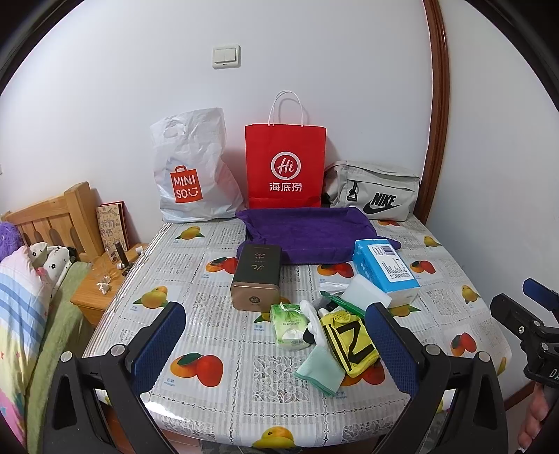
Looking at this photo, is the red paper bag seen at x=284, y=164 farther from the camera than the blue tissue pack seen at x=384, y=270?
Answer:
Yes.
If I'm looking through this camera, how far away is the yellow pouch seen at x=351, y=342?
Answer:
Roughly 27.1 centimetres.
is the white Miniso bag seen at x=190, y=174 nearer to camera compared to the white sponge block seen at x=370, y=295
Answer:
No.
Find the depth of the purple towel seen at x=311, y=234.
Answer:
Roughly 57.3 centimetres.
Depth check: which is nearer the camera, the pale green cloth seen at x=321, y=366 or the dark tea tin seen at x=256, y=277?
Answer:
The pale green cloth.
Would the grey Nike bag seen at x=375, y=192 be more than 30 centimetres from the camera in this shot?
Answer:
Yes.
